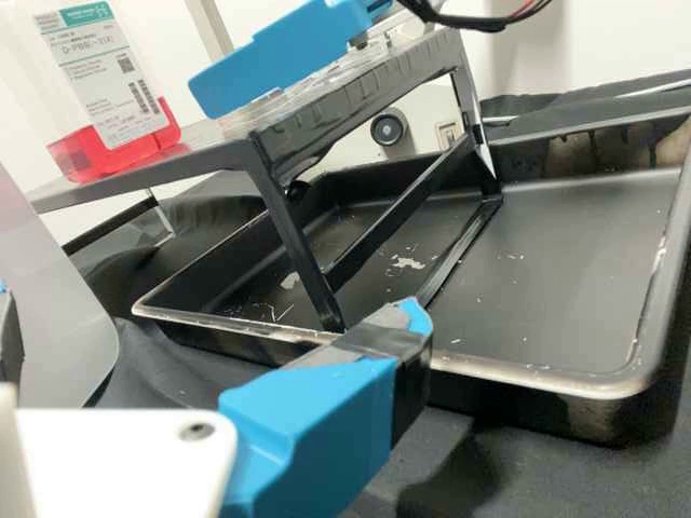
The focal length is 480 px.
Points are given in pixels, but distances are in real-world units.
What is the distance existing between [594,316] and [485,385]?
0.10 metres

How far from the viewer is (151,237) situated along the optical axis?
2.470 ft

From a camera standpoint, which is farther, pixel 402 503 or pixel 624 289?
pixel 624 289

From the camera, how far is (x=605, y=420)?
175mm

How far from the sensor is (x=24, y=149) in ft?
3.02

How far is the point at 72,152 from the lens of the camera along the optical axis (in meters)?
0.33

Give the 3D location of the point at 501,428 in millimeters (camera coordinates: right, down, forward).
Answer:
(70, 74, 214)

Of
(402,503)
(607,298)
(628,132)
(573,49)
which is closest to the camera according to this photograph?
(402,503)

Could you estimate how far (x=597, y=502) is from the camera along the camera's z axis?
173mm

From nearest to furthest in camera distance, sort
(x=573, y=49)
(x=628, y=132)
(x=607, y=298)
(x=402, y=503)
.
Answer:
(x=402, y=503) < (x=607, y=298) < (x=628, y=132) < (x=573, y=49)

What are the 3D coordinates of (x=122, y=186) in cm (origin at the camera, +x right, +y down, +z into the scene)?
(-13.4, -4.5, 29.7)

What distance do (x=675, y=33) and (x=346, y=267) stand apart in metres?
0.56

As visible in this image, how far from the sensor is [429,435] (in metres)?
0.23

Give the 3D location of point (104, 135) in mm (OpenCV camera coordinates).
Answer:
(-149, -78, 306)

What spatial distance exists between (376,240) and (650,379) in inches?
6.28

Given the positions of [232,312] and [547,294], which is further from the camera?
[232,312]

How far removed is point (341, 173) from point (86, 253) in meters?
0.43

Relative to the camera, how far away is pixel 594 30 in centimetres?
60.9

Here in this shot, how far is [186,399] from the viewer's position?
11.82 inches

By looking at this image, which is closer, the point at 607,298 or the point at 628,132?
the point at 607,298

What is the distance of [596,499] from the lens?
6.86 inches

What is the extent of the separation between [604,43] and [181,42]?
825mm

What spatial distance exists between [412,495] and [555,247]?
7.77 inches
